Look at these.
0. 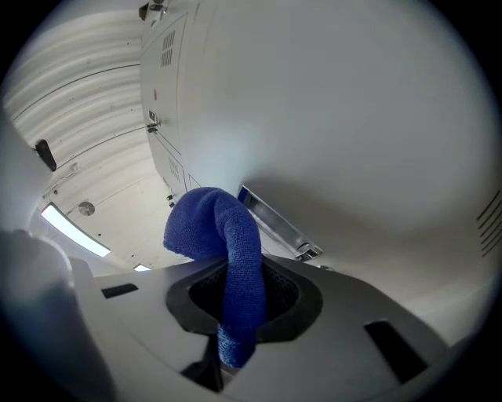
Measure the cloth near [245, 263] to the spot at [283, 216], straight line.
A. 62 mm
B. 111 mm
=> A
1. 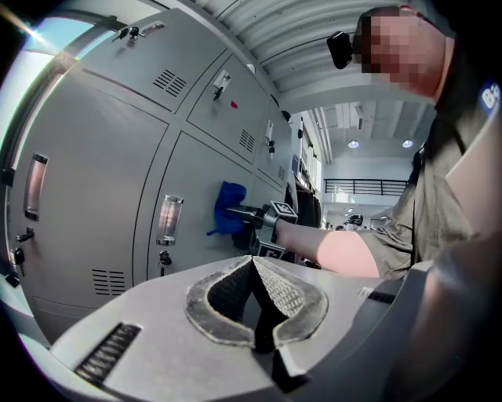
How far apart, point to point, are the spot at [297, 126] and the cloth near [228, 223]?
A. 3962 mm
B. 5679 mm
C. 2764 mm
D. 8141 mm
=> C
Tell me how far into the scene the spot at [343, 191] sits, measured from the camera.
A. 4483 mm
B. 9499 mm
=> A
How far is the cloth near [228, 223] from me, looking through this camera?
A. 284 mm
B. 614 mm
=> A
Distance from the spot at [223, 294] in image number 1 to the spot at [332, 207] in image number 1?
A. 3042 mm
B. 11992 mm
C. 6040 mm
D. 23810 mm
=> C
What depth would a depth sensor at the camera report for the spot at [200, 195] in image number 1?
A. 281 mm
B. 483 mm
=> A
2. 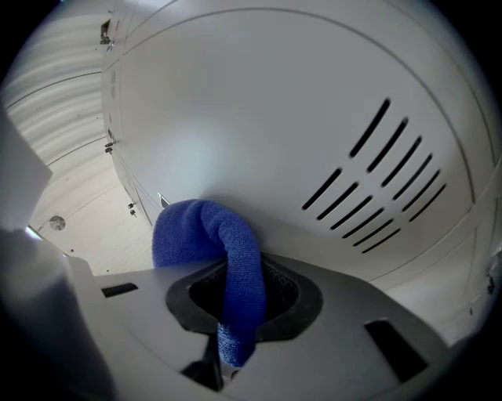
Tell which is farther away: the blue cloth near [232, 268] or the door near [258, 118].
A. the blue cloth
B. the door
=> A
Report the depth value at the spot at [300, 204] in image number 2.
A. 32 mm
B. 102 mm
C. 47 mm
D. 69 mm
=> D
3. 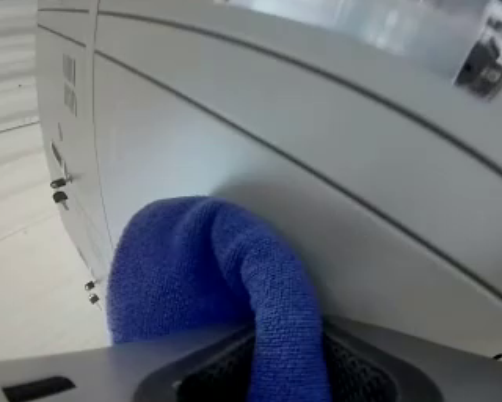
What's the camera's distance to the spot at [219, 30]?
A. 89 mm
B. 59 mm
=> A
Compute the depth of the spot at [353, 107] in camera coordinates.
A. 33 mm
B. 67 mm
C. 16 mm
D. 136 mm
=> B
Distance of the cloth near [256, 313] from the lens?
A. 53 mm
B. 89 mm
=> B
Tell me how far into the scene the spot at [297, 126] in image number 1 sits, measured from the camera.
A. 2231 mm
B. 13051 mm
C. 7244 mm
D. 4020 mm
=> A
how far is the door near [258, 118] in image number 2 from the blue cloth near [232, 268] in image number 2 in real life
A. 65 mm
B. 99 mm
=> B
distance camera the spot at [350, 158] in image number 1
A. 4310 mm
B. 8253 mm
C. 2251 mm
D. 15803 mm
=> A
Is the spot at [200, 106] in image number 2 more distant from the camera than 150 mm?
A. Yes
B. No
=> B
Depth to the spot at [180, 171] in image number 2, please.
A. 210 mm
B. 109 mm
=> B
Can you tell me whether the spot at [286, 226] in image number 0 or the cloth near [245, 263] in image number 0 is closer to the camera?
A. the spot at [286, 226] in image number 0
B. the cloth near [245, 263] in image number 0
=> B
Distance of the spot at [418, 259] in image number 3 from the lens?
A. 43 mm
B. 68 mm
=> B
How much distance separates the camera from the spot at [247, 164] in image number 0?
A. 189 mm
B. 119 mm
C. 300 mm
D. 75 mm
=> B
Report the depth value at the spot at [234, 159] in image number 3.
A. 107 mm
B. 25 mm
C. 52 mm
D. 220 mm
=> A
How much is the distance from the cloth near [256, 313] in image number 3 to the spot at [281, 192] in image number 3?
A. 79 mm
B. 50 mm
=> B
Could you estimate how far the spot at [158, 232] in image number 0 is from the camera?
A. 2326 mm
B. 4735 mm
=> A
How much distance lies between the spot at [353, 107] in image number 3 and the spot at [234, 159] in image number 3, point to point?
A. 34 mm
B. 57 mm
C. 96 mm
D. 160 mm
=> B
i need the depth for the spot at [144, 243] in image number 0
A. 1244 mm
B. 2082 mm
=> B
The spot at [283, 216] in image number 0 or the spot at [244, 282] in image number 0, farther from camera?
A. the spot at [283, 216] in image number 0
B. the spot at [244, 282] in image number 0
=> A
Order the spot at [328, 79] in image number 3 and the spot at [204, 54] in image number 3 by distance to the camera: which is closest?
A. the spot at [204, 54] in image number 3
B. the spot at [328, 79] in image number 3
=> B
